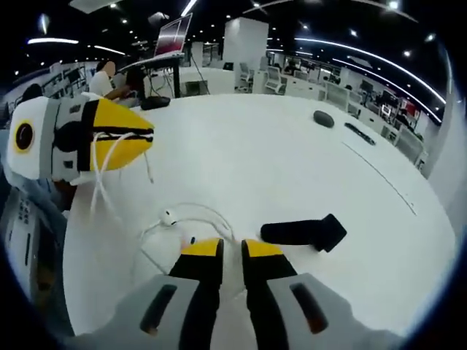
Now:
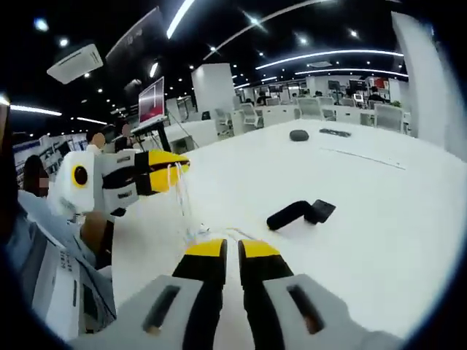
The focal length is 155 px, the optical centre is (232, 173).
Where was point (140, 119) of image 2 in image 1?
[156, 52]
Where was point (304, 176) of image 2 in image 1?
[321, 172]
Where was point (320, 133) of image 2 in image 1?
[345, 126]
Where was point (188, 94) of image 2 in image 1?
[217, 41]
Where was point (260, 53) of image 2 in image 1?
[304, 26]
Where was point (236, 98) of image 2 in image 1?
[265, 59]
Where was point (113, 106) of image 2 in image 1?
[135, 38]
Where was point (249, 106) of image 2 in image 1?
[275, 71]
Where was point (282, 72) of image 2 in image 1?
[320, 52]
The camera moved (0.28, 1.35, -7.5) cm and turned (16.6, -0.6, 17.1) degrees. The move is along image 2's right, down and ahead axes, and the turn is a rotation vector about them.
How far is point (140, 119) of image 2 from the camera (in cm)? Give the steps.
Match in image 1: (156, 52)
Lens distortion: too large to triangulate
Depth ≈ 87.1 cm
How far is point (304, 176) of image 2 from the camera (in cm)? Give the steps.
Match in image 1: (321, 172)
Lens distortion: too large to triangulate
Depth ≈ 30.1 cm
